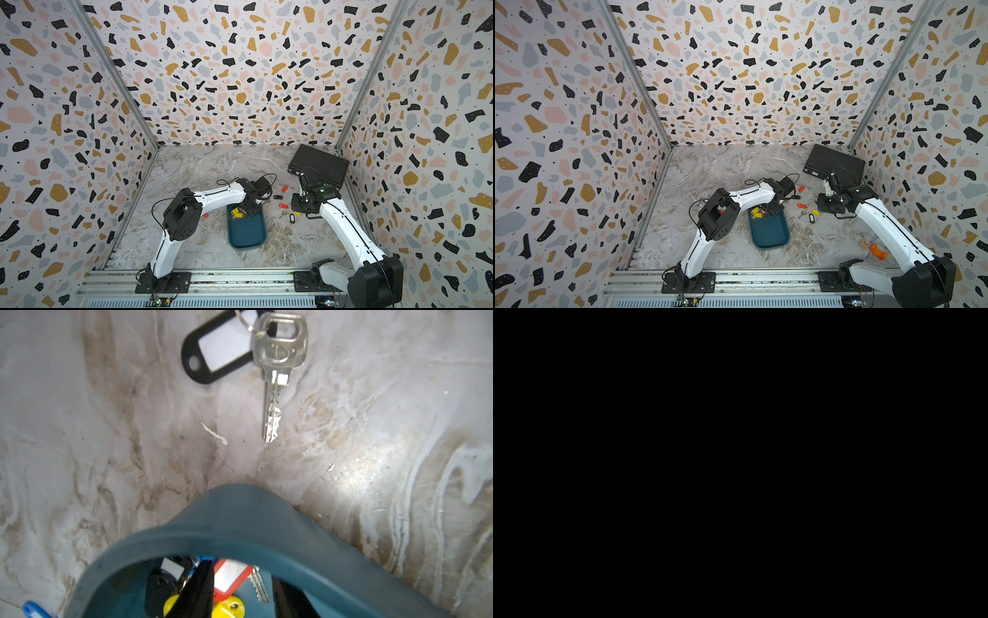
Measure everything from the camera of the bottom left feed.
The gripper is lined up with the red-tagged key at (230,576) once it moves 0.9 centimetres left and 2.2 centimetres down.
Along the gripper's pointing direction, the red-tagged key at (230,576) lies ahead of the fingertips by 1.0 centimetres.
